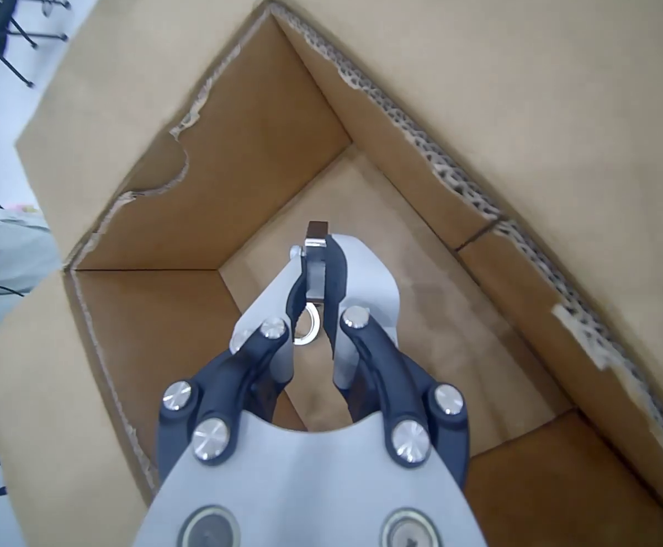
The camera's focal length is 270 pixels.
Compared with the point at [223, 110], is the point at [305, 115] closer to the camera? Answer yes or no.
No
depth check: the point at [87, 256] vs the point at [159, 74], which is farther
point at [87, 256]
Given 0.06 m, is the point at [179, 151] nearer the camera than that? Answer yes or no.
No
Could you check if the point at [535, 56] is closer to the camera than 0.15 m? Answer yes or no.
Yes
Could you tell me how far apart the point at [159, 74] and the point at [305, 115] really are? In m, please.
0.091
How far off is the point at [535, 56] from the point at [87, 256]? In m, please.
0.269
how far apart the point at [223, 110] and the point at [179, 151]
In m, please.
0.038
